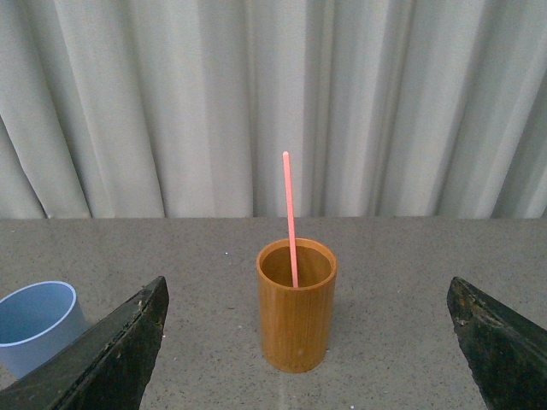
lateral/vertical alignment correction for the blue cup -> left by 25.9 centimeters, down by 21.8 centimeters
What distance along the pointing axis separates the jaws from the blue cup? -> roughly 17.9 centimeters
